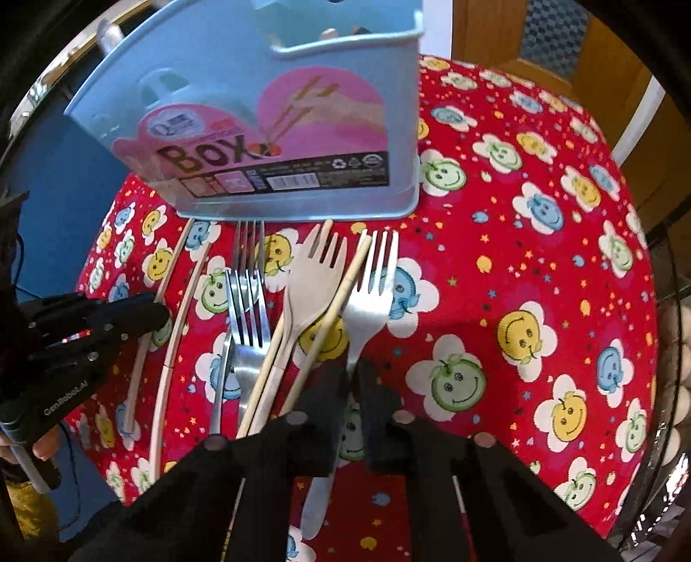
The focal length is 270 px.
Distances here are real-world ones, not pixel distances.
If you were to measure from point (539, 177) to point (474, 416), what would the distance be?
6.62 inches

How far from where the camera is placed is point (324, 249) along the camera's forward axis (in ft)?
0.480

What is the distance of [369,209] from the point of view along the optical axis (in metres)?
0.147

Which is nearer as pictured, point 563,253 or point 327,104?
point 327,104

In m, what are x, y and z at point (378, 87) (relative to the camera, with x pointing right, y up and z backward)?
(0.011, 0.068, -0.075)

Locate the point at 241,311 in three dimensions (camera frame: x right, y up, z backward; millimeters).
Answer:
(-60, -17, -144)

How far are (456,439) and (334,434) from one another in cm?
3.9

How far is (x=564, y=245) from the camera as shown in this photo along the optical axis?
0.125 meters

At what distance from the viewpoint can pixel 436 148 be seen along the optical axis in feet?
0.545

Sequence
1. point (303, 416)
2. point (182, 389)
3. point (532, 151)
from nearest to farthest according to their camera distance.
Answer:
point (303, 416), point (182, 389), point (532, 151)

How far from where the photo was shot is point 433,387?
0.114 meters

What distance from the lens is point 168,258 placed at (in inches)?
6.87

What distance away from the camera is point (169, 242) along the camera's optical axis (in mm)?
181

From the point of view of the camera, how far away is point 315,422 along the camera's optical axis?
77 millimetres

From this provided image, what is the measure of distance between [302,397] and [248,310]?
71mm

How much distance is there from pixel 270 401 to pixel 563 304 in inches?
6.70

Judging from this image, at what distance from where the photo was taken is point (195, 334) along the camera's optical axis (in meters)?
0.146

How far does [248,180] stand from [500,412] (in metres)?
0.176

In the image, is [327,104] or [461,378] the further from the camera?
[461,378]

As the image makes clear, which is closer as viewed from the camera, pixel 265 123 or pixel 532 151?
pixel 265 123

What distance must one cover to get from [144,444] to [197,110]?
0.694 ft

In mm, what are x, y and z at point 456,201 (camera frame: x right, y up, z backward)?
(67, 50, -148)

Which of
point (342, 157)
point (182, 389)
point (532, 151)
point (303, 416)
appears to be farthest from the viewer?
point (532, 151)
